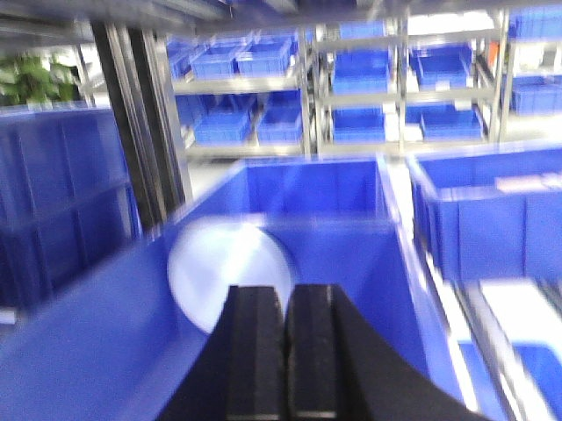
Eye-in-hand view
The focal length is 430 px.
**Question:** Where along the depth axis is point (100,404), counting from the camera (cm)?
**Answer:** Approx. 46.0 cm

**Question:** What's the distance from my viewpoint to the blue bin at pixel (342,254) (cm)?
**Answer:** Approx. 59.3 cm

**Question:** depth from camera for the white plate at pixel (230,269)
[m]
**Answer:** Approx. 0.595 m

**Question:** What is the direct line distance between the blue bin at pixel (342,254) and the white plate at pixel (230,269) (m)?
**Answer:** Approx. 0.154 m

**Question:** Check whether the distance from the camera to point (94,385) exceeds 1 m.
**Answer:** No

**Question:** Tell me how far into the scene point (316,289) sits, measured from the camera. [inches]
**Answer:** Approx. 4.3 in

